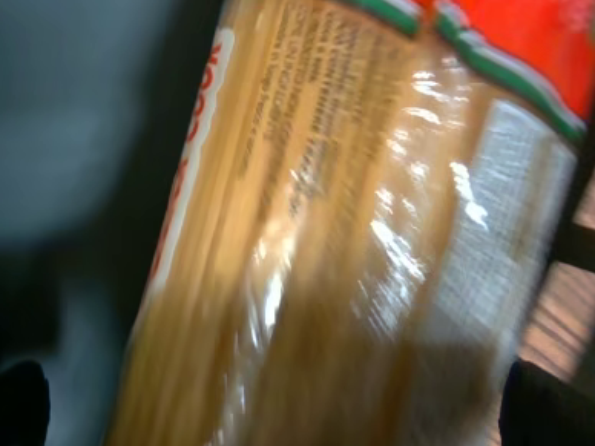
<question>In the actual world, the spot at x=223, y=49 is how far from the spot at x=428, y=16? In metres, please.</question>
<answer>About 0.033m.</answer>
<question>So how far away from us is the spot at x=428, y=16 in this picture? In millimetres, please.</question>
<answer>About 78mm.</answer>
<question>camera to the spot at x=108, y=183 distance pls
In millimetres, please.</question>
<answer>About 106mm.</answer>
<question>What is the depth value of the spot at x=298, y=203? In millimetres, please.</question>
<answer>About 73mm.</answer>
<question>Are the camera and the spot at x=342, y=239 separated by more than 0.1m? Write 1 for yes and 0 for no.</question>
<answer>0</answer>
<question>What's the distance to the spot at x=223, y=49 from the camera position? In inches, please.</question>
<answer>About 3.0in.</answer>
